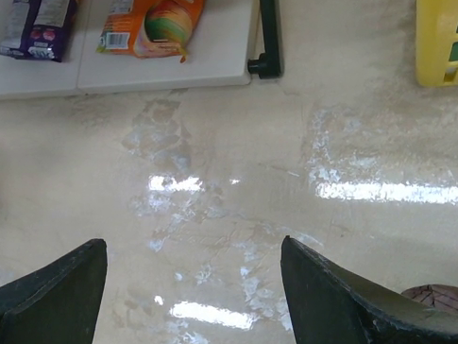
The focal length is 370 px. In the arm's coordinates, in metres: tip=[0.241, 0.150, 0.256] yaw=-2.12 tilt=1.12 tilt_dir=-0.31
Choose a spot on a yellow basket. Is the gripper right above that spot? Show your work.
Yellow basket: at (450, 58)
Spot straight below the gripper: (304, 260)
Offset right in the picture ≈ 0.125 m
Offset up in the picture ≈ 0.137 m
Picture right, in the arm's axes = (cos(yaw), sin(yaw)) = (cos(-2.12), sin(-2.12)) = (-0.522, -0.853)
Picture up, in the arm's axes = (-sin(yaw), cos(yaw)) = (0.853, -0.522)
Move = offset right · picture right + offset up · picture up = 0.125 · (-0.522, -0.853) + 0.137 · (0.853, -0.522) = (0.052, -0.178) m
Goal = tip + move = (0.241, 0.150) + (0.052, -0.178) = (0.293, -0.028) m
Distance to move = √(0.052² + (-0.178)²) = 0.185 m
Lined up (within 0.02 m)? 0.185 ≥ 0.02, so no
